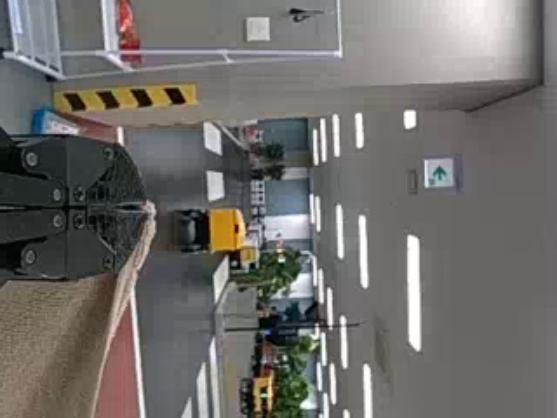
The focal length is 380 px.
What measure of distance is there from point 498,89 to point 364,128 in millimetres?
4158

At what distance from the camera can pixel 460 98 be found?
242.0 cm

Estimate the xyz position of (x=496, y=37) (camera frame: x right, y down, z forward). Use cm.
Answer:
(117.4, -92.3, 202.3)

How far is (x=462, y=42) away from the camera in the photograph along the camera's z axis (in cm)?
202.5

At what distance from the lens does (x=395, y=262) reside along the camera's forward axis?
489.1 cm

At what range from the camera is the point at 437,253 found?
3566 mm

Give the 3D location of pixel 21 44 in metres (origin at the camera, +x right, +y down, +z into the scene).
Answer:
(-1.189, -0.763, 1.704)

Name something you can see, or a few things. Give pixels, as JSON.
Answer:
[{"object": "towel", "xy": [33, 340]}]

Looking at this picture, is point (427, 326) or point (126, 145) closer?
point (126, 145)

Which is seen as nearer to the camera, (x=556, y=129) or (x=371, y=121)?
(x=556, y=129)

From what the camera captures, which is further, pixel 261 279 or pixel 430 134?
pixel 261 279

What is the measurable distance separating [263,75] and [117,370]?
2.309m

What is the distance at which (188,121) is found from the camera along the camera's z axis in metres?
2.680

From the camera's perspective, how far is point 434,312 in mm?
3697

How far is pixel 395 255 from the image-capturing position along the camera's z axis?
487.8cm

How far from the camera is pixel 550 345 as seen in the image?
2.104m

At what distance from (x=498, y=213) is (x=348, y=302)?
6138 millimetres

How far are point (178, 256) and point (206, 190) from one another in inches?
85.91
